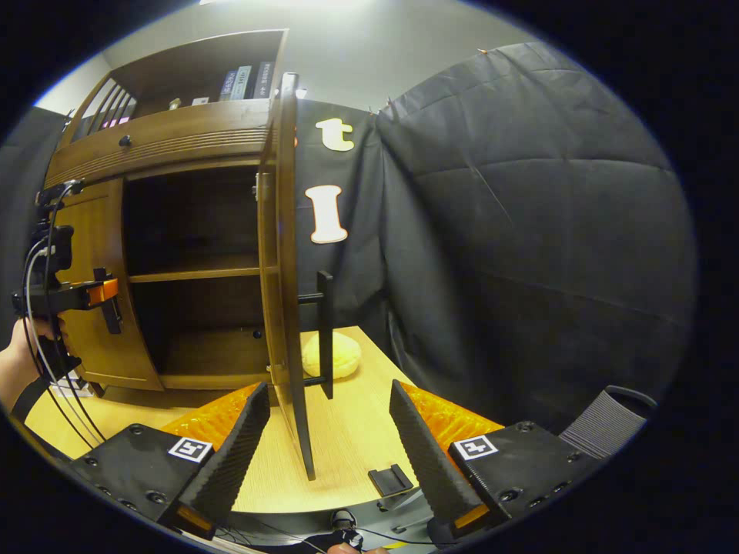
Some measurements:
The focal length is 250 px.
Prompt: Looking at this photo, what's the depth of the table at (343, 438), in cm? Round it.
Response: 45 centimeters

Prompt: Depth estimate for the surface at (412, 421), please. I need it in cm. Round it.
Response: 10 centimeters

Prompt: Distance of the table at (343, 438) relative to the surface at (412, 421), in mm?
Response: 490 millimeters

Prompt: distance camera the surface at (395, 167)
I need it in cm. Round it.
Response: 109 centimeters

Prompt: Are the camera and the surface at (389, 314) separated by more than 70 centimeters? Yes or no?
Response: Yes

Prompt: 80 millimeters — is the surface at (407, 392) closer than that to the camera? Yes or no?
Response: No

